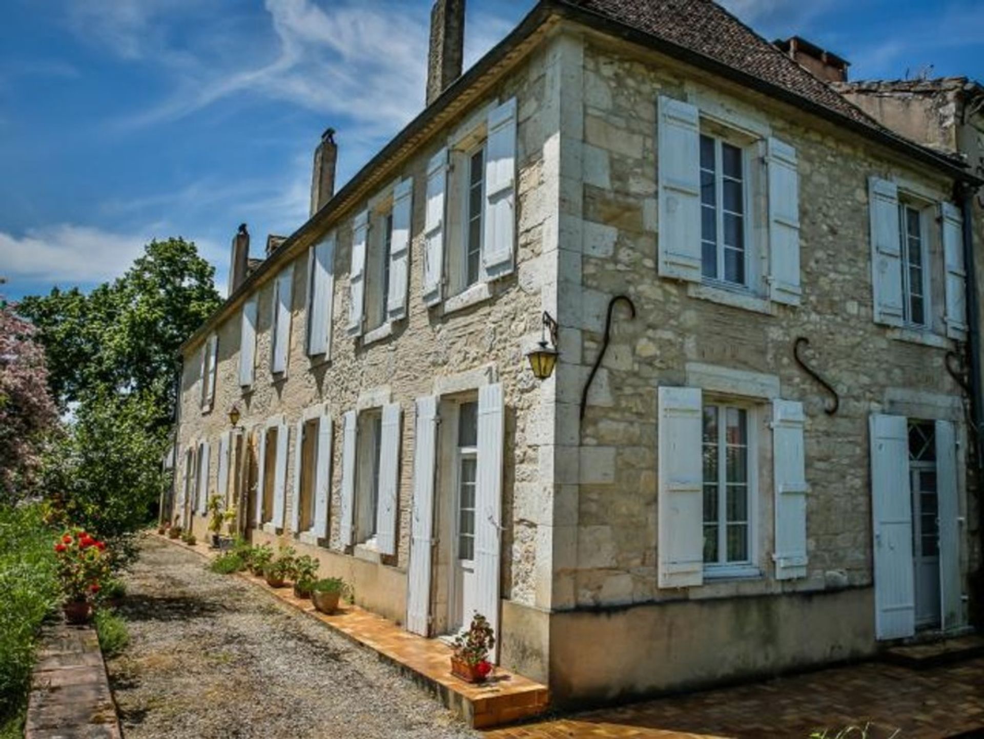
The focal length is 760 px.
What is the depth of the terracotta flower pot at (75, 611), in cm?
679.7
